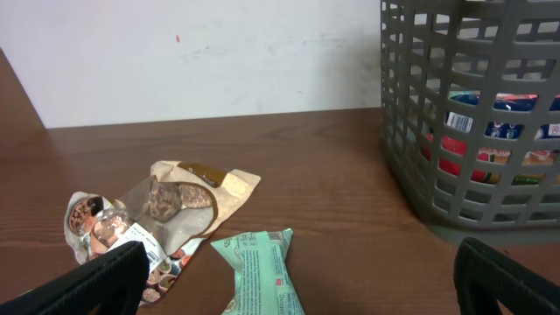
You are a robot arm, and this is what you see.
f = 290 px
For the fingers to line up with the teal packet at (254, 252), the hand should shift 0.024 metres to the left.
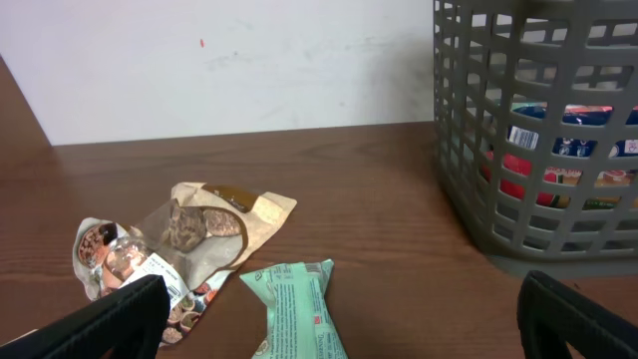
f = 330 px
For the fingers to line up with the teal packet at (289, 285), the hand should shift 0.024 metres to the left.
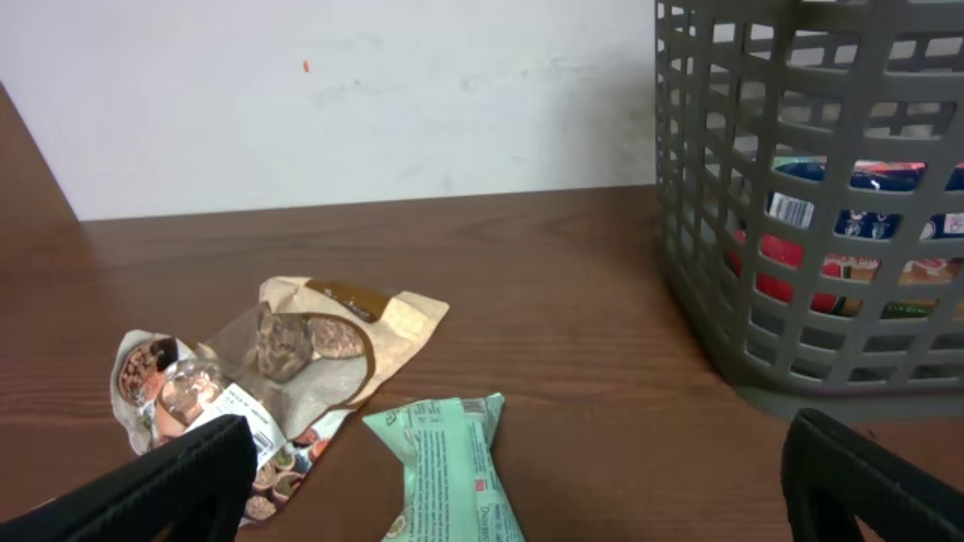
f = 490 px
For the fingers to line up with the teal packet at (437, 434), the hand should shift 0.024 metres to the left.
